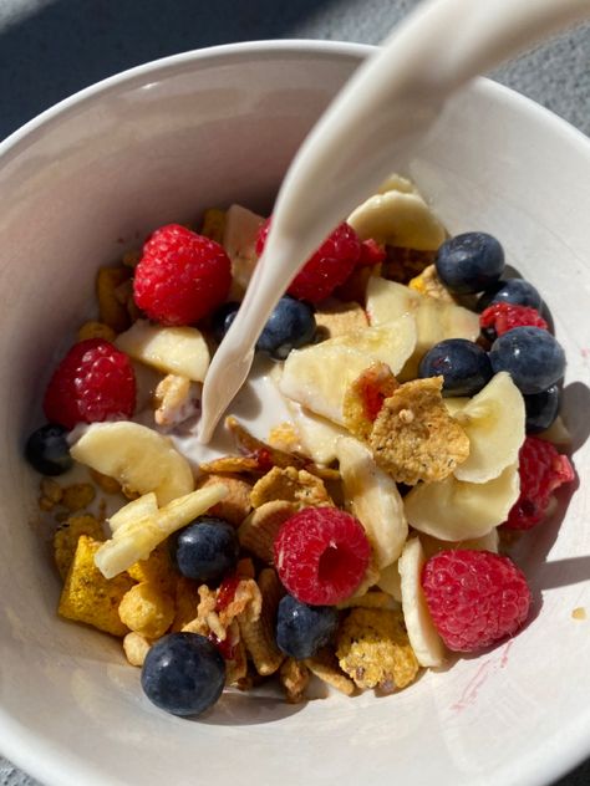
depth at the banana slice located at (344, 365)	32 cm
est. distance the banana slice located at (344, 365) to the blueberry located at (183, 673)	8 cm
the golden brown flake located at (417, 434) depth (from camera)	30 cm
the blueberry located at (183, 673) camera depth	29 cm
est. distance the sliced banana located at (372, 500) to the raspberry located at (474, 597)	3 cm
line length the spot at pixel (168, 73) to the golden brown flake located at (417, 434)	10 cm
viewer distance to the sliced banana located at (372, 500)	30 cm
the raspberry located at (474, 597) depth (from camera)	29 cm
